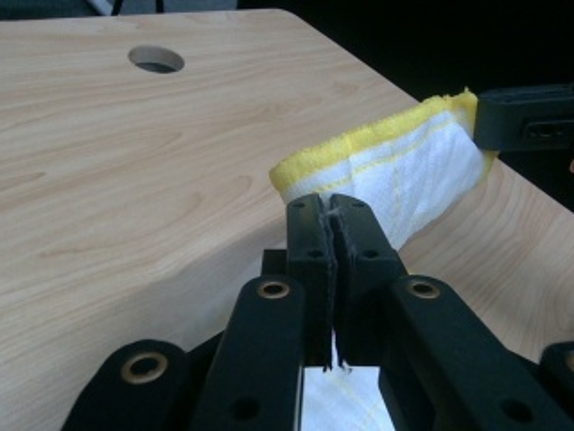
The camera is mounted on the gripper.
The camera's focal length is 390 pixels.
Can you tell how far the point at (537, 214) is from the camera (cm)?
approximately 36.7 cm
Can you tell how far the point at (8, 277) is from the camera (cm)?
approximately 19.0 cm
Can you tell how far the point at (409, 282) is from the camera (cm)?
approximately 7.3 cm
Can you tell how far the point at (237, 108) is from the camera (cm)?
approximately 34.4 cm
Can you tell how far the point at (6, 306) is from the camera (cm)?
approximately 18.1 cm
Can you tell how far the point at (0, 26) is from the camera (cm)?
approximately 32.9 cm
